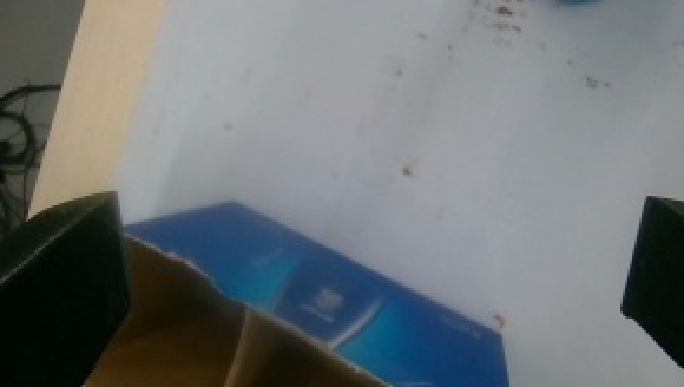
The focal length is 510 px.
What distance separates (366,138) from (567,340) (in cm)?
21.6

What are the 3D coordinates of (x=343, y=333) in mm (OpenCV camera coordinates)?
(0, 78, 284)

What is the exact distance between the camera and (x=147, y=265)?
34.7 cm

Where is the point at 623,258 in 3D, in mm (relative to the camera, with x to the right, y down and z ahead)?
(203, 47, 375)

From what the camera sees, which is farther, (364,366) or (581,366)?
(581,366)

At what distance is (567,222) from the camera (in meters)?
0.380

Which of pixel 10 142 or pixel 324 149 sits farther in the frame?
pixel 10 142

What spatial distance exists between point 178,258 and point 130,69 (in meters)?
0.253

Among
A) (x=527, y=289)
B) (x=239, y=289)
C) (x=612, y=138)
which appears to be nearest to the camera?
(x=239, y=289)

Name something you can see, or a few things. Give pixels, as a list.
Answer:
- box [331,371]

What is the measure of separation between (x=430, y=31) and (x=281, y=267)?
0.675 ft

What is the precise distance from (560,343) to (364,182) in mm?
192

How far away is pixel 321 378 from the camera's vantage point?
0.407 metres

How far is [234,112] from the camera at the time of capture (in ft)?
1.400

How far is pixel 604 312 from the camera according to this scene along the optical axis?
1.252 feet

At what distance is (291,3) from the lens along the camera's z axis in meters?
0.405

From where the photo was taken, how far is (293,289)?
0.312 metres

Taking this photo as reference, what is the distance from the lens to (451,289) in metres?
0.404
